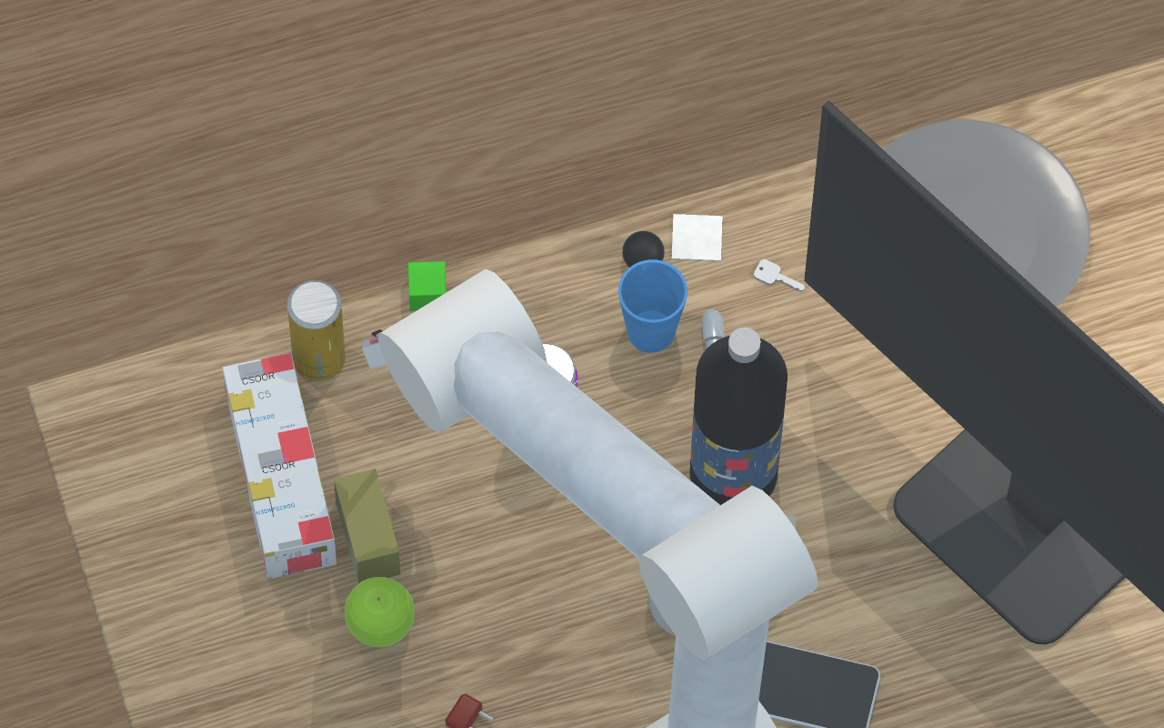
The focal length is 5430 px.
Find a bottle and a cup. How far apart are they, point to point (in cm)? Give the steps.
Bottle: at (737, 416), depth ≈ 518.4 cm
Cup: at (652, 303), depth ≈ 547.1 cm
Gap in the image plane ≈ 13.5 cm
Depth gap = 547.1 − 518.4 = 28.7 cm
Straight-line distance = √(gap in the image plane² + depth gap²) = √(13.5² + 28.7²) = 31.7 cm
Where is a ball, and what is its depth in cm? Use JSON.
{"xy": [642, 247], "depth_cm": 546.9}
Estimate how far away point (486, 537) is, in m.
5.383
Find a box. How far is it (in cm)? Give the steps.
Position in the image: (279, 466)
Edge pixels: (256, 360), (303, 570)
Span in pixels = √((303 − 256)² + (570 − 360)²) = 215 px
Physical span ≈ 21.6 cm
Distance = focal length × physical span / span in pixels = 5430 × 21.6 / 215 = 545.5 cm
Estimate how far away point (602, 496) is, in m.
4.770
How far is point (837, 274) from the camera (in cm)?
530.2
